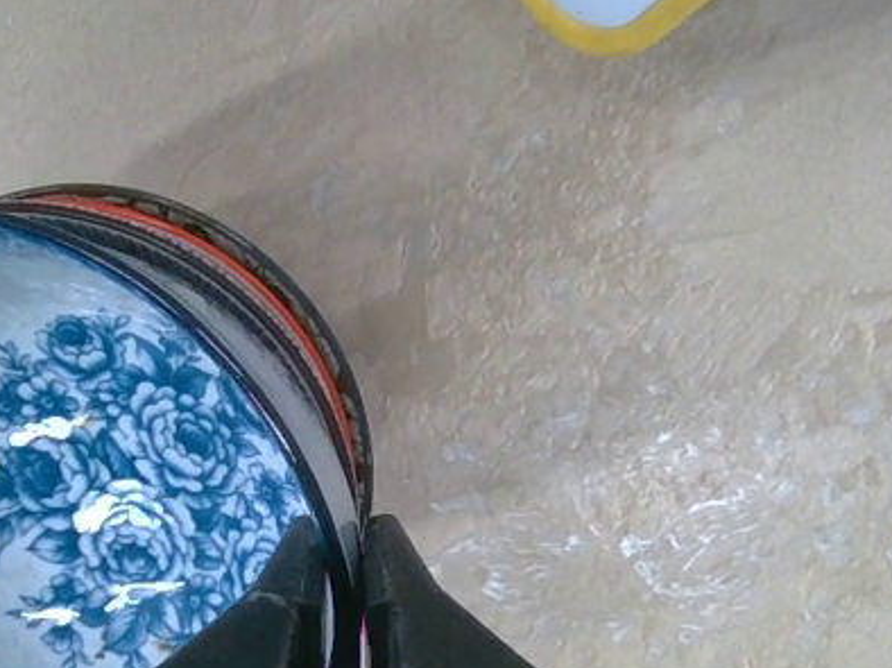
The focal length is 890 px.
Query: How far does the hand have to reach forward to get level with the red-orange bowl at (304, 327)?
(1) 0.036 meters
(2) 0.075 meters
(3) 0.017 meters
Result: (1)
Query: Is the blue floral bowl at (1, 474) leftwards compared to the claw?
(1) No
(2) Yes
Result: (2)
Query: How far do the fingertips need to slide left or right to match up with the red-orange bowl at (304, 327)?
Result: left 0.008 meters
